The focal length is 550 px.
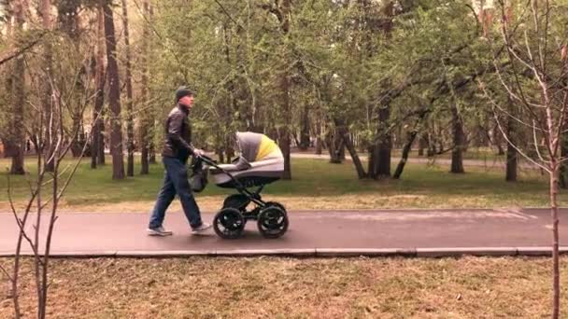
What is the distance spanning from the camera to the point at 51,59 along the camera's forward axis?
237 inches

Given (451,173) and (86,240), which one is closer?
(86,240)

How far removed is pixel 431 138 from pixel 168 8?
29.7ft

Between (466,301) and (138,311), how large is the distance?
291 centimetres

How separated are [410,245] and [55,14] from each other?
2386 centimetres

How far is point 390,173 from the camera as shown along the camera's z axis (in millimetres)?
21766

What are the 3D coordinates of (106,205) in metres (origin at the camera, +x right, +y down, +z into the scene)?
(-4.00, 1.04, 12.46)

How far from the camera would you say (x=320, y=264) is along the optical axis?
6.03 m

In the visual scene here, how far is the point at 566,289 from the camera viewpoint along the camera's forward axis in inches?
205

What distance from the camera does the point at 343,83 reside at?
16.2 m

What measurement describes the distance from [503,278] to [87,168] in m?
32.0

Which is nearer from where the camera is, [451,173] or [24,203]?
[24,203]

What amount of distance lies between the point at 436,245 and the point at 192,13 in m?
11.3

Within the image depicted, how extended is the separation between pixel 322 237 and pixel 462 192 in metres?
9.32

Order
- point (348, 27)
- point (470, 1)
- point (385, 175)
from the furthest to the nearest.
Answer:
point (385, 175) → point (348, 27) → point (470, 1)

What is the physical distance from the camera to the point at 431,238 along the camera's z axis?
724 centimetres

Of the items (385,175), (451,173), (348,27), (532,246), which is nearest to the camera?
(532,246)

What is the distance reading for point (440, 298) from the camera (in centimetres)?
505

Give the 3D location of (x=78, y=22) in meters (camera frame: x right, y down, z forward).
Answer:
(-10.21, -6.78, 27.50)

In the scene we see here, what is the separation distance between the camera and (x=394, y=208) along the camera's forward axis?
1020 centimetres

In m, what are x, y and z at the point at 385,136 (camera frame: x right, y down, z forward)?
(3.02, -0.68, 16.55)

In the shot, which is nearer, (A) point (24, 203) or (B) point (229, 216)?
(B) point (229, 216)

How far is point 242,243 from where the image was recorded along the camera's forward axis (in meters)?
6.93
